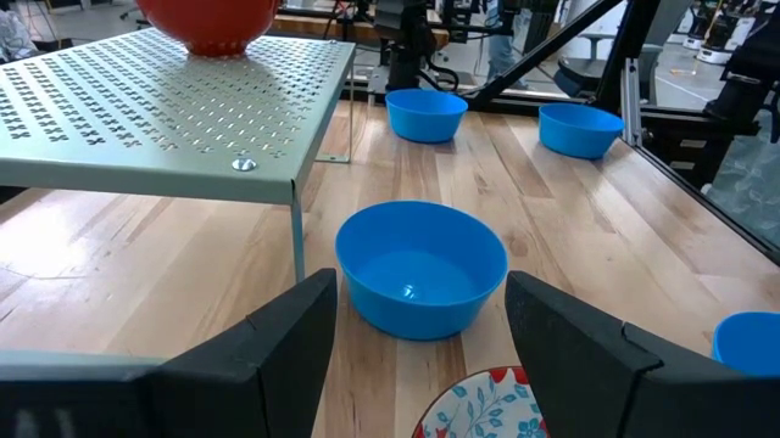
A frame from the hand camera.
Determine the axial distance between the fingertips and the blue bowl near (421, 268). 19.7 centimetres
